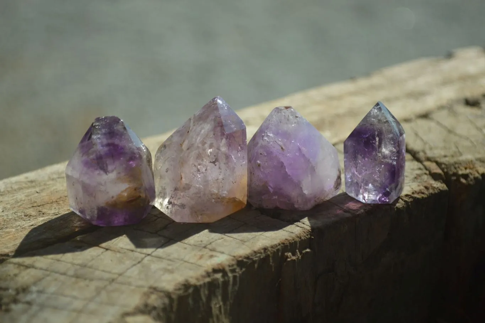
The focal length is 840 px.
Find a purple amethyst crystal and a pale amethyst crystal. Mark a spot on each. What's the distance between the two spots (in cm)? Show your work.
Purple amethyst crystal: pixel (110, 175), depth ≈ 26.9 cm
Pale amethyst crystal: pixel (203, 167), depth ≈ 27.3 cm
Gap in the image plane ≈ 3.0 cm
Depth gap = 27.3 - 26.9 = 0.4 cm
Total distance = sqrt(gap in the image plane^2 + depth gap^2) = sqrt(3.0^2 + 0.4^2) = 3.0 cm
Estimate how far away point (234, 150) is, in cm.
27.5
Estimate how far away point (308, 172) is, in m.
0.280
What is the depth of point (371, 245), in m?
0.287
